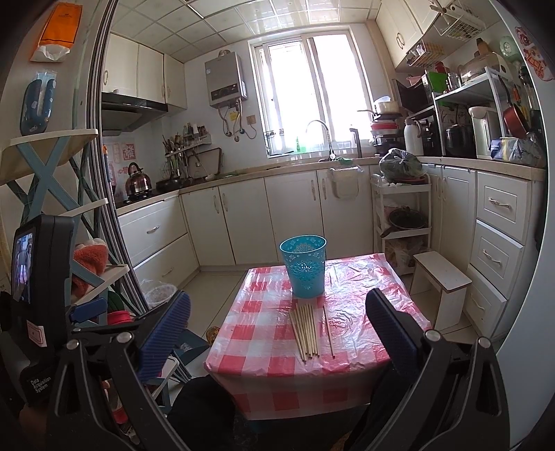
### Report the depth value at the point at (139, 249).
1.184 m

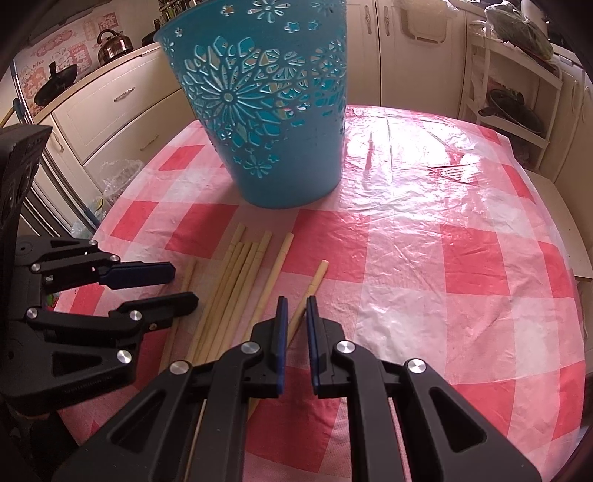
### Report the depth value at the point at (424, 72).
0.612 m

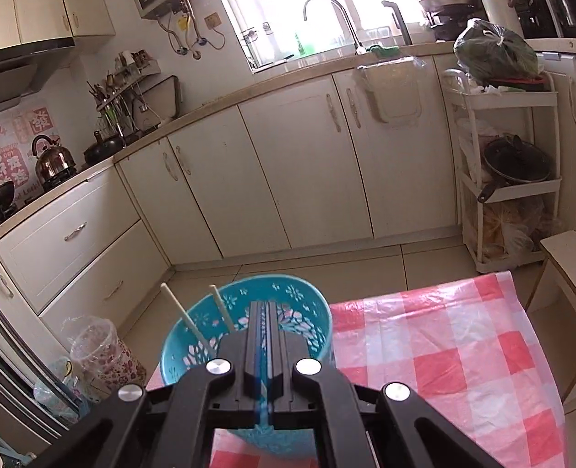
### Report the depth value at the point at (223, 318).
0.236 m

